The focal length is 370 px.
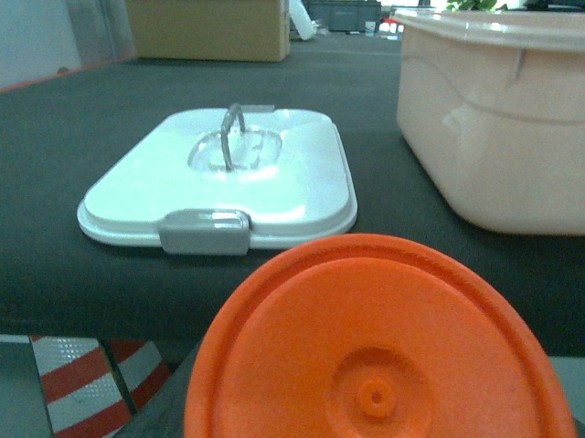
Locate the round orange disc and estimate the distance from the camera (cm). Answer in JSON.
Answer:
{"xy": [380, 346], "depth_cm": 7.4}

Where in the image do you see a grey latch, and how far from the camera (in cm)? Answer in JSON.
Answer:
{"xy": [206, 231], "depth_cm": 28.1}

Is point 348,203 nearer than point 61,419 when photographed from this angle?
Yes

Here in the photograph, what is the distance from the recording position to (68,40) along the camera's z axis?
98.4 centimetres

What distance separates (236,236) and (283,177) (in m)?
0.104

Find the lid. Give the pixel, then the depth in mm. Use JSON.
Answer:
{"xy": [219, 178], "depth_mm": 362}

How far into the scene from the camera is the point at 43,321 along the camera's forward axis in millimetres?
275

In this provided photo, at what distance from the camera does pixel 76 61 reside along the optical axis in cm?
101.3

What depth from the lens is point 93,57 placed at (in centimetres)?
108.2

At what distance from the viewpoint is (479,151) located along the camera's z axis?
0.263m

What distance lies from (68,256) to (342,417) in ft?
0.942

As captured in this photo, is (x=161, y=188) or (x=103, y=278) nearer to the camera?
(x=103, y=278)

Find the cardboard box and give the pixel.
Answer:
(210,29)

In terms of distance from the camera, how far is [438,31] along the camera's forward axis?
277 millimetres

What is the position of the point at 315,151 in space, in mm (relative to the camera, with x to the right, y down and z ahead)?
(17, -86, 417)

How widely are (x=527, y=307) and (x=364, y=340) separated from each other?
238 mm

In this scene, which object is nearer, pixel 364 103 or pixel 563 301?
pixel 563 301

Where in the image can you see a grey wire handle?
[232, 134]

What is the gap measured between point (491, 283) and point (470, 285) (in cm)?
22.1

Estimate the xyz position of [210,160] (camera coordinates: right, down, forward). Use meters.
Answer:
(-0.098, -0.074, 0.400)

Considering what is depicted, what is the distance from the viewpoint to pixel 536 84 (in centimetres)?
21.4

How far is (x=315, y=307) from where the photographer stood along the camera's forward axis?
7.4cm
